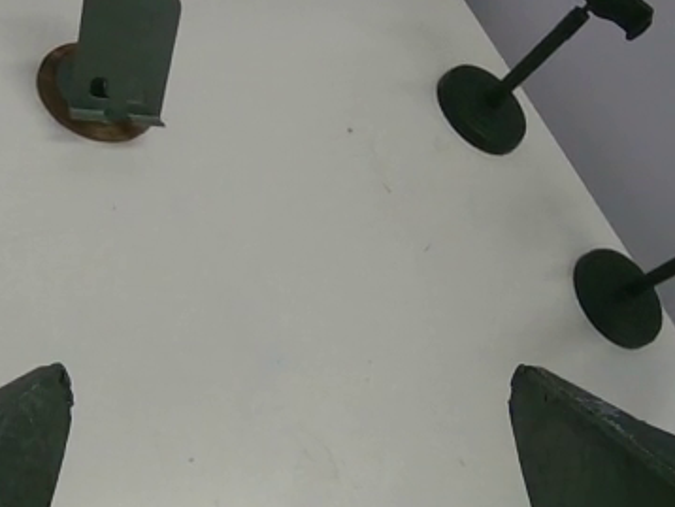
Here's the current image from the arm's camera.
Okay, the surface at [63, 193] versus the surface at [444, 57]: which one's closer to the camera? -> the surface at [63, 193]
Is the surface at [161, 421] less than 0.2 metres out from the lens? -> no
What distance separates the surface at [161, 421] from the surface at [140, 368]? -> about 0.039 metres
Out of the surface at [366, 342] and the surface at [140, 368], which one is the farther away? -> the surface at [366, 342]
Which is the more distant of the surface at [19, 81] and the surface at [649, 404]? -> the surface at [649, 404]
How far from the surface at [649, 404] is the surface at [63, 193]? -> about 0.585 metres
